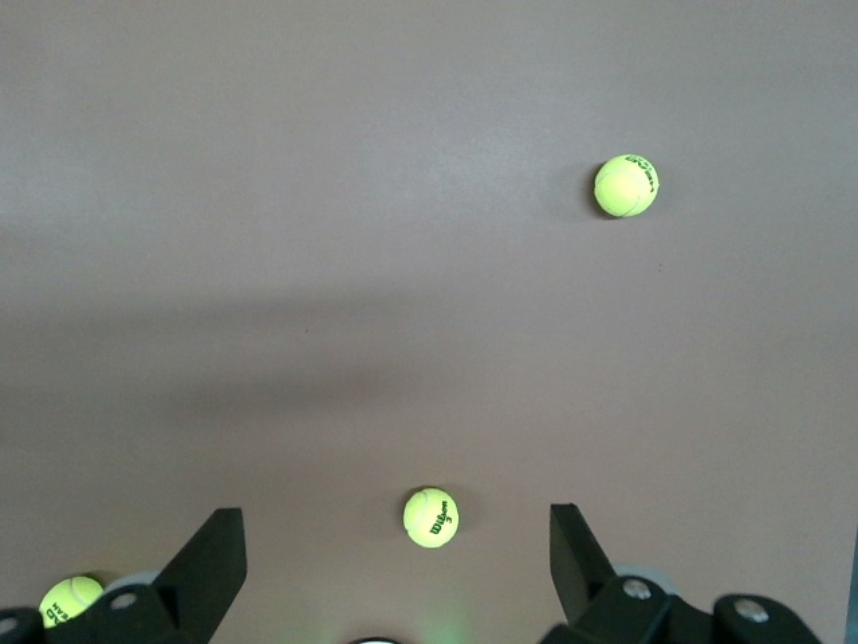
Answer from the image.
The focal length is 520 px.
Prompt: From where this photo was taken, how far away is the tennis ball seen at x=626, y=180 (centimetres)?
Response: About 55.0 centimetres.

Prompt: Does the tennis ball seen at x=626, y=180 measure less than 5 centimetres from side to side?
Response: No.

